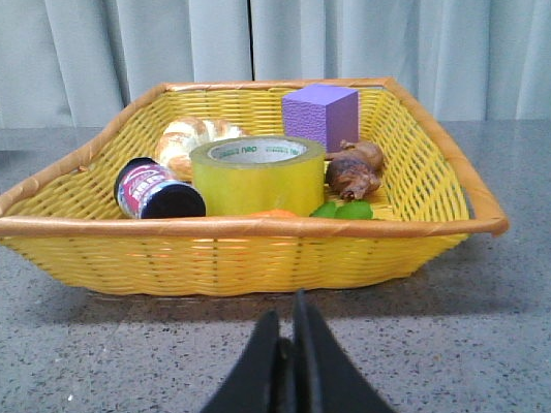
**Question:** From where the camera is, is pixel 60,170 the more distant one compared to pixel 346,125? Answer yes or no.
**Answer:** no

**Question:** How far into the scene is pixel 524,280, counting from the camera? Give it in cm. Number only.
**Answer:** 32.2

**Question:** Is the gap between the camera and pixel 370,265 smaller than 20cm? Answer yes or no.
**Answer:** no

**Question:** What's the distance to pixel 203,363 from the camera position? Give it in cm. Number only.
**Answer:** 26.2

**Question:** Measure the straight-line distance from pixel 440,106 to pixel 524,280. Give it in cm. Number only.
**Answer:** 46.1

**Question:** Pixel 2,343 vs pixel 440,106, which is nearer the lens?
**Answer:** pixel 2,343

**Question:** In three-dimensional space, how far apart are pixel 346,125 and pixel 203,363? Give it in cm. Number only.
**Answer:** 34.5

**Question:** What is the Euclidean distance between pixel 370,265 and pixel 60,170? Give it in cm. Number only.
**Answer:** 23.9

